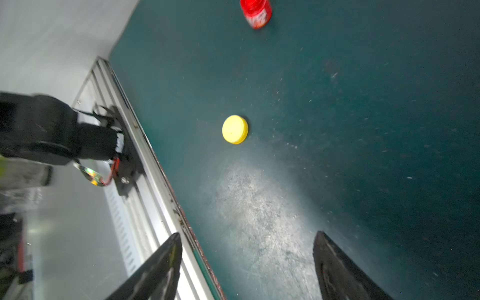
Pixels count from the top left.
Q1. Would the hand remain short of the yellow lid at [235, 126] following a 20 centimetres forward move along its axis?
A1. No.

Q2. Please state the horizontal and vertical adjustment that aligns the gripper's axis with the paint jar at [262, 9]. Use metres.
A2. Right by 0.02 metres; up by 0.14 metres.

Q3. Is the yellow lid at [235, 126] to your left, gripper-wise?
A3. Yes.

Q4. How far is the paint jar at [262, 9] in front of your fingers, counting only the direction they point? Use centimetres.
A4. 20 centimetres.

